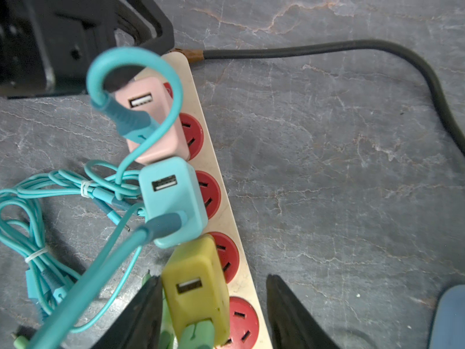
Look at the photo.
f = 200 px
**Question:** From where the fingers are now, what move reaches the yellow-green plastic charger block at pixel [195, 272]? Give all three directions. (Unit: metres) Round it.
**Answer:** Head 0.01 metres to the left, 0.01 metres up and 0.00 metres back.

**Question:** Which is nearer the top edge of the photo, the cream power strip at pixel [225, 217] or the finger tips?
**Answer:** The cream power strip at pixel [225, 217] is closer to the top edge than the finger tips.

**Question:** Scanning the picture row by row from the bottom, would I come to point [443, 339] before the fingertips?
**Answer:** Yes.

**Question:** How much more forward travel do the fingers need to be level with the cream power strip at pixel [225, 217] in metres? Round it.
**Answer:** Looks like 0.06 metres.

